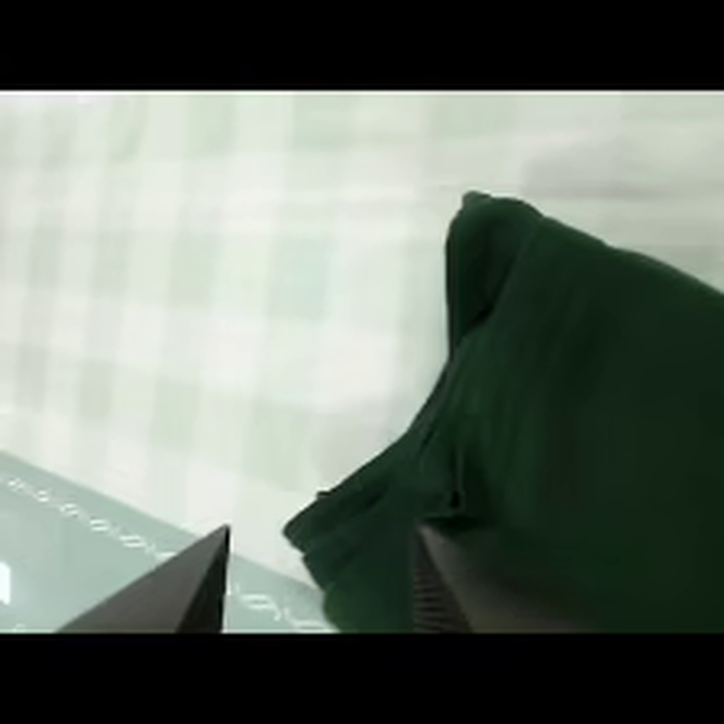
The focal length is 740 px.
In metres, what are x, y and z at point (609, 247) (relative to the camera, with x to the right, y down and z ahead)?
(0.098, -0.052, 0.247)

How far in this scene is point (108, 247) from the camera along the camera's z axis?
46.0 cm

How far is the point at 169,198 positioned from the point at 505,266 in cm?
22.1

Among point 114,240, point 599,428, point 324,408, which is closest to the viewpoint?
point 599,428

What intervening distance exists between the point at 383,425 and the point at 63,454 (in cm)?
26.4

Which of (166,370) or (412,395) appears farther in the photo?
(166,370)

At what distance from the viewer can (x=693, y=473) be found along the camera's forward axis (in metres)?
0.226

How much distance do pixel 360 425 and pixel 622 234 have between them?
0.420ft

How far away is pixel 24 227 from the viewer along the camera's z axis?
21.17 inches

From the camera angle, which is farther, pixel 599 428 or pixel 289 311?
pixel 289 311

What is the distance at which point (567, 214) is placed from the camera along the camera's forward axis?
10.26 inches

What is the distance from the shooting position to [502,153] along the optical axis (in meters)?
0.279

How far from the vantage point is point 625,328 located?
9.43 inches

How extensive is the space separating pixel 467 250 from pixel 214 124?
185 millimetres

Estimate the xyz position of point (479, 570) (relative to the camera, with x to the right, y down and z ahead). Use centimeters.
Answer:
(3.6, 3.7, 16.3)

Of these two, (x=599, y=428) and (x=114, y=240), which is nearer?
(x=599, y=428)

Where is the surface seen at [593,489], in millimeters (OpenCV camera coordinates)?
(92, 29, 244)

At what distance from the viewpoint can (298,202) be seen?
0.350 meters

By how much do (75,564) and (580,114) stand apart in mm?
378

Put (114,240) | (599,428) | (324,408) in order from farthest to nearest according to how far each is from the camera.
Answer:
(114,240) → (324,408) → (599,428)

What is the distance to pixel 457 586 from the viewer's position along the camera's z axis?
0.509 ft

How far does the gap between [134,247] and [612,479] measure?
30.9cm

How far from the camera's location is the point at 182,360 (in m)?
0.405
